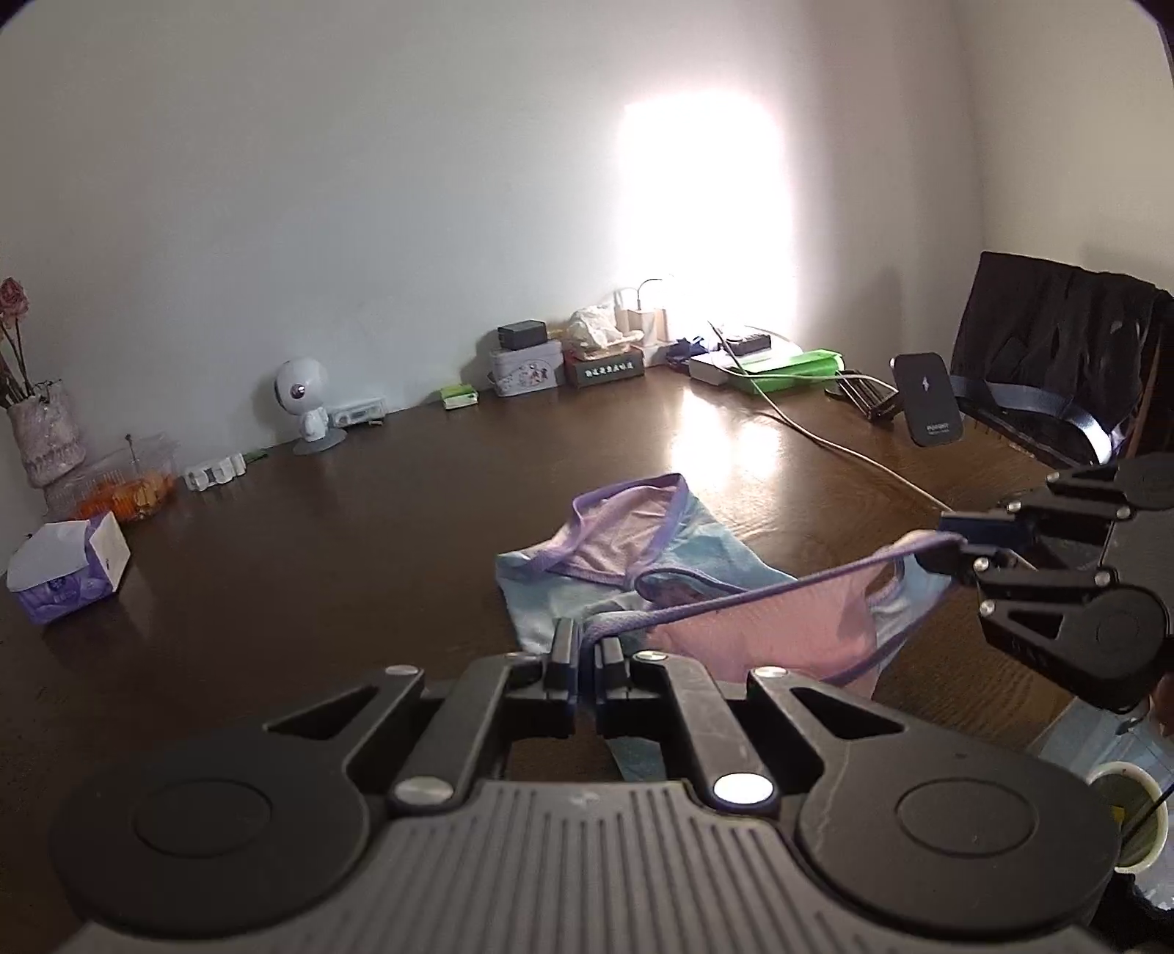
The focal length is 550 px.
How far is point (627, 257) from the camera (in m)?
0.830
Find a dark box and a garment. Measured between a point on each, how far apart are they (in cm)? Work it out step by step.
Dark box: pixel (515, 336), depth ≈ 77.0 cm
Garment: pixel (642, 564), depth ≈ 37.0 cm
Gap across the image ≈ 31.4 cm
Depth gap = 77.0 − 37.0 = 40.0 cm
Straight-line distance = √(gap across the image² + depth gap²) = √(31.4² + 40.0²) = 50.9 cm
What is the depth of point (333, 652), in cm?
33.8
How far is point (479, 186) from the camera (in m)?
0.722
